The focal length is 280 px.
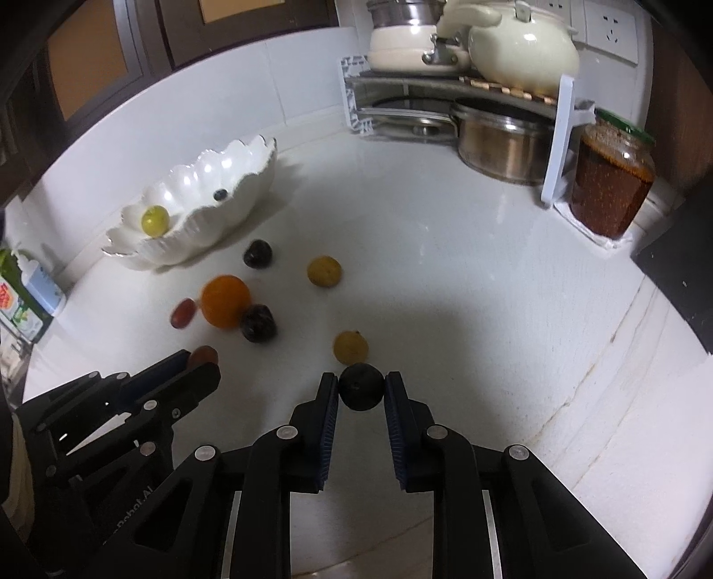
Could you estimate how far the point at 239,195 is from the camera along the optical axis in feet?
0.810

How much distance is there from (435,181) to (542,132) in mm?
161

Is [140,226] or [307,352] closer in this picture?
[307,352]

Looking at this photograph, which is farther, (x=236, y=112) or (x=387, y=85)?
(x=387, y=85)

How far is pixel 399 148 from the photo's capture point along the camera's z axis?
398 mm

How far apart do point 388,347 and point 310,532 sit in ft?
0.432

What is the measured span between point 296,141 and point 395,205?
0.328 meters

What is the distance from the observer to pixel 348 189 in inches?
12.76

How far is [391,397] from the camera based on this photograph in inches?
3.93

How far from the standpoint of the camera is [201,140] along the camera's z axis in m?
0.377

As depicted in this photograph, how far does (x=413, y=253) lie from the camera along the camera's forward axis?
0.238 meters

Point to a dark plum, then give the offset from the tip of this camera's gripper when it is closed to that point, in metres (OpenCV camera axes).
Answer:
(361, 386), offset (-0.001, -0.002, -0.016)

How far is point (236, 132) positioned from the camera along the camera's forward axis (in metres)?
0.405

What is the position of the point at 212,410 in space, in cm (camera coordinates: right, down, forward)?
(-10.7, 7.5, 16.8)

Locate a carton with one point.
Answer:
[22, 303]

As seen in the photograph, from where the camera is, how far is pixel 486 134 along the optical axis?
0.269 m

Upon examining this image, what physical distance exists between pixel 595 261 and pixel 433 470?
0.919 feet

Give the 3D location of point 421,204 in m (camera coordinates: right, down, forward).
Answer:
(0.068, -0.113, 0.285)

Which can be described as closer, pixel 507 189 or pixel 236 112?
pixel 507 189
